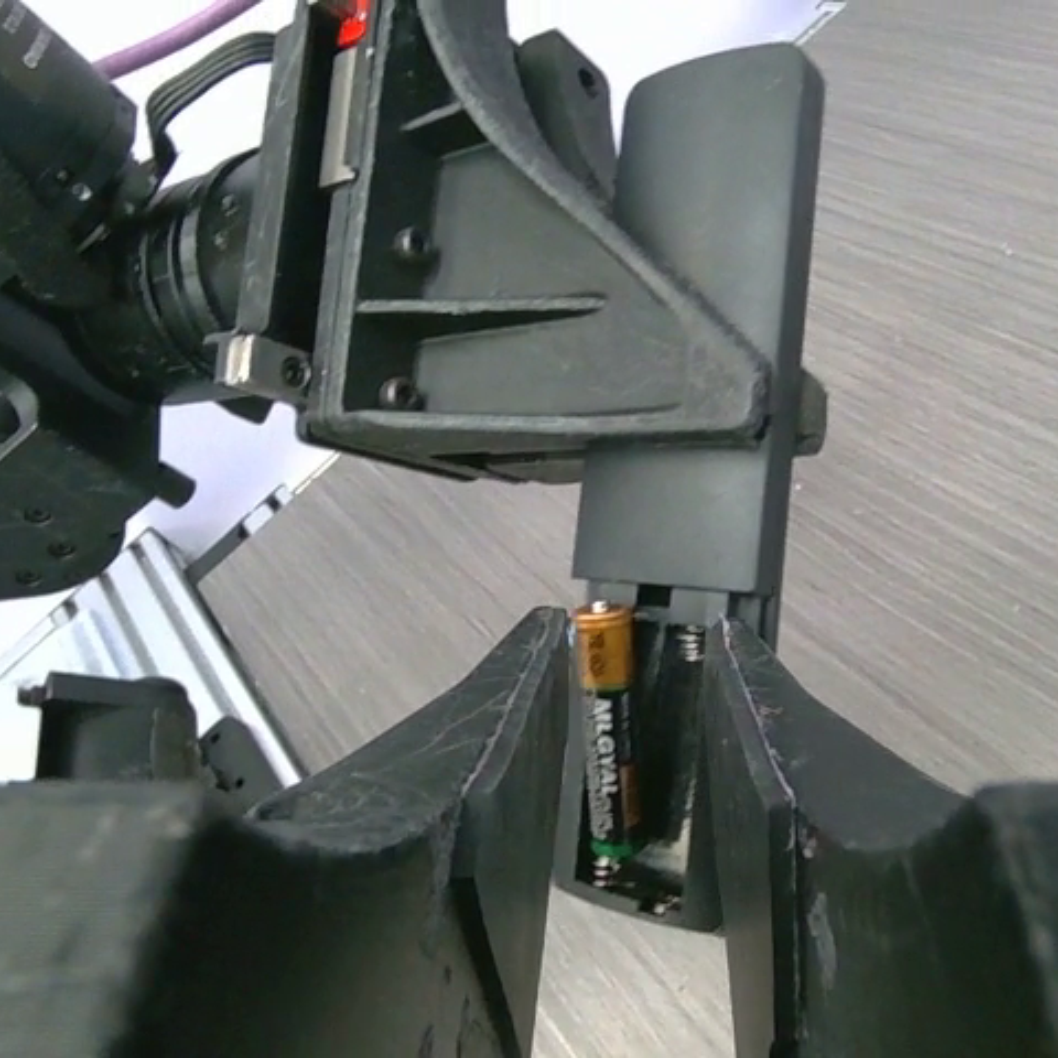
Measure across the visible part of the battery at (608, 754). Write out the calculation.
Real size ≈ 4.3 cm
Opposite edges: (603, 602), (612, 864)
Size in pixels = √((612 − 603)² + (864 − 602)²) = 262 px
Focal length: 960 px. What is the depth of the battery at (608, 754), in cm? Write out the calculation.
Distance = focal length × real size / size in pixels = 960 × 4.3 / 262 = 15.8 cm
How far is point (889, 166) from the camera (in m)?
0.615
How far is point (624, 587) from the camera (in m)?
0.165
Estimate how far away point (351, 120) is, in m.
0.183
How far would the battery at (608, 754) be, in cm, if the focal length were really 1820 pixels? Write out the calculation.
Distance = focal length × real size / size in pixels = 1820 × 4.3 / 262 = 29.9 cm
